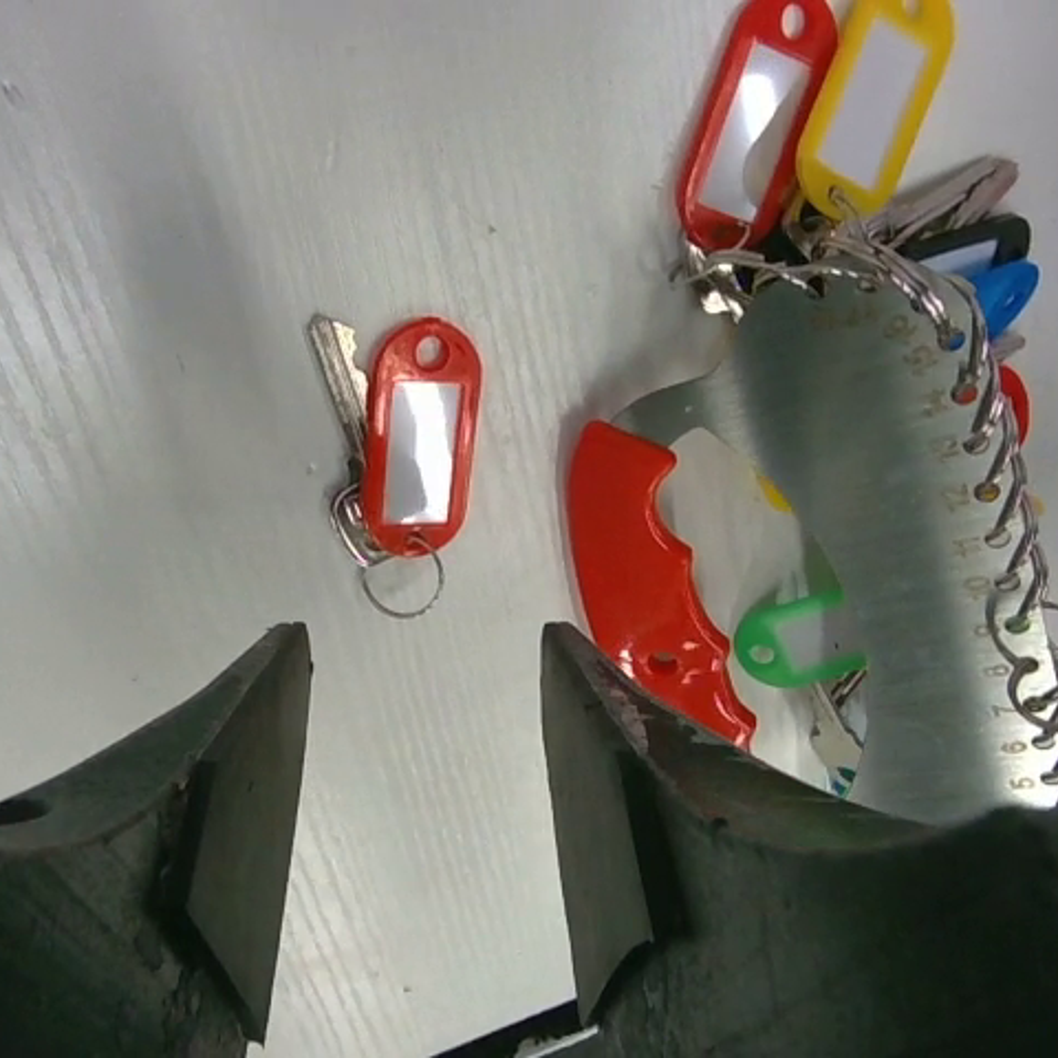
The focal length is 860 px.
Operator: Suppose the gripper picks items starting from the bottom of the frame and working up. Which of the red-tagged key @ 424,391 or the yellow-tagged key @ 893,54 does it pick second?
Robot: The yellow-tagged key
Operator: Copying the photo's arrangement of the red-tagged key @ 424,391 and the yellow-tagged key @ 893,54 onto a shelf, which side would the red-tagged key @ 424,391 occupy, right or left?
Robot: Left
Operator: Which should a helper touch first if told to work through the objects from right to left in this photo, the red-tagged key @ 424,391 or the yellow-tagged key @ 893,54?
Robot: The yellow-tagged key
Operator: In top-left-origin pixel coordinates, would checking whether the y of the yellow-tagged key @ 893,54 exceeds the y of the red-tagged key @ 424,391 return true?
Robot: No
